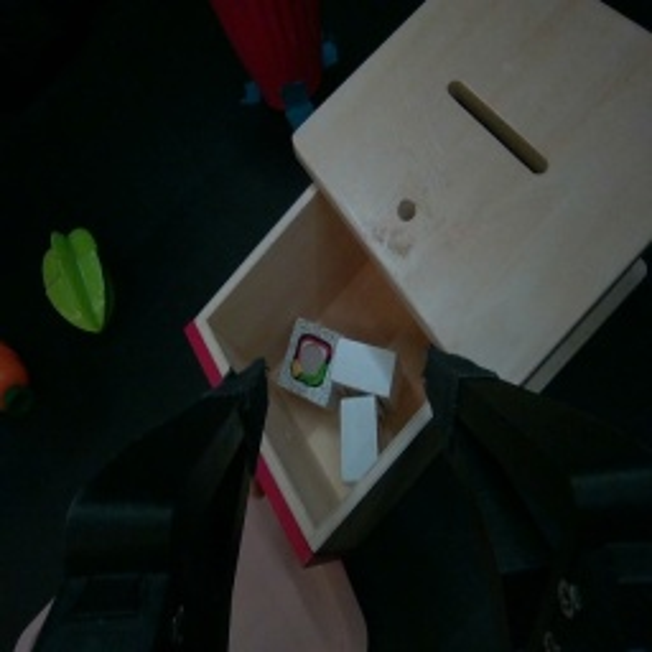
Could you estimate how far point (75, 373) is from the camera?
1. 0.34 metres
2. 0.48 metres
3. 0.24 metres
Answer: 1.
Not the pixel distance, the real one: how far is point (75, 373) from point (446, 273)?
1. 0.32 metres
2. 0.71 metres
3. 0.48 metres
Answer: 1.
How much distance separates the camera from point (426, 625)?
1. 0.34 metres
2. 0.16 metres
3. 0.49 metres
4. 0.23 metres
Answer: 4.
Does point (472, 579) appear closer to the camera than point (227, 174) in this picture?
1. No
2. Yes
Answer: 2.
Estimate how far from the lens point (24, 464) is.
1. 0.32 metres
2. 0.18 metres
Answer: 1.
